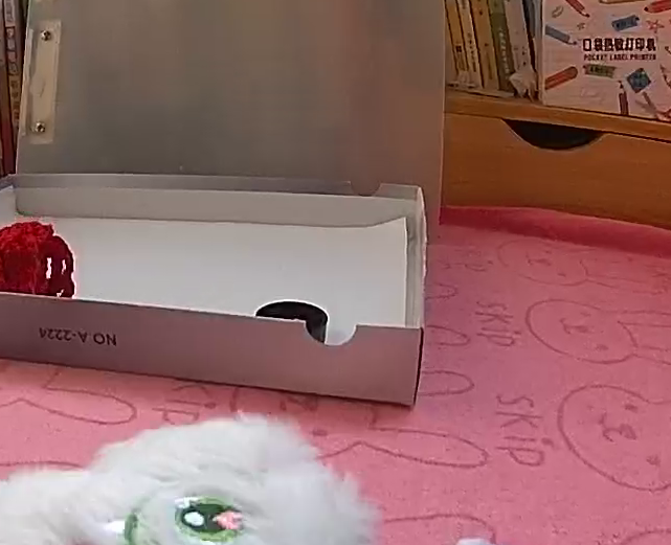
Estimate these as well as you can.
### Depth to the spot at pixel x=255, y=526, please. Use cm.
roughly 11.2 centimetres

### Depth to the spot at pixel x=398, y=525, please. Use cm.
roughly 25.3 centimetres

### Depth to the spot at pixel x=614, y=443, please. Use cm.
roughly 31.0 centimetres

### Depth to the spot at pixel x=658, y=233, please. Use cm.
roughly 54.5 centimetres

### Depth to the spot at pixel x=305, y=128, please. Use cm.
roughly 55.5 centimetres

